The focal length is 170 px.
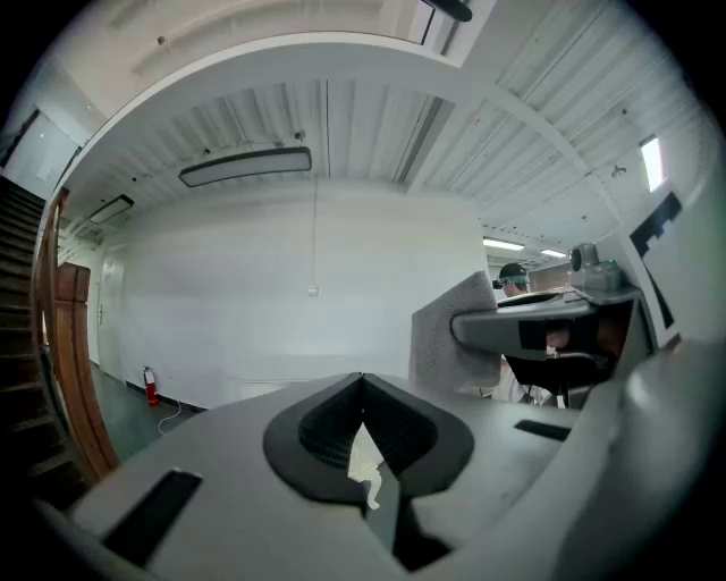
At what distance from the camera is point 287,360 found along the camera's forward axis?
1.412 metres

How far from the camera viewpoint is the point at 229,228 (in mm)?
1485

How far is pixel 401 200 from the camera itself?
5.737 feet

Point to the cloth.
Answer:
(430,338)

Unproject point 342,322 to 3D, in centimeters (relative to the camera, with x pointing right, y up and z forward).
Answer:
(-17.6, -29.1, 150.6)

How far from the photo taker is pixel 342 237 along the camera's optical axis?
160.8cm

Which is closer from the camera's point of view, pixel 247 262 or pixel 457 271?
pixel 247 262

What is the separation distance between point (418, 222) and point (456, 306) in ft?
6.058

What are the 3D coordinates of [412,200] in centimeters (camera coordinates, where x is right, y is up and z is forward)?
(57.2, 102.1, 176.7)

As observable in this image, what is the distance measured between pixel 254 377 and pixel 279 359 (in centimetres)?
32.9

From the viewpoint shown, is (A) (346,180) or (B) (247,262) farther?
(A) (346,180)

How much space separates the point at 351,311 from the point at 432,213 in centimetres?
141.3

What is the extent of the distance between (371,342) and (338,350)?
304mm

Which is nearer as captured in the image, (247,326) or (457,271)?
(247,326)

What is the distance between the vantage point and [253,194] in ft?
5.130

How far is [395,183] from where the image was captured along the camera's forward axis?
1780 mm

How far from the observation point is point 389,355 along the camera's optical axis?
4.981ft

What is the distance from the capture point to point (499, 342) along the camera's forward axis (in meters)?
0.079
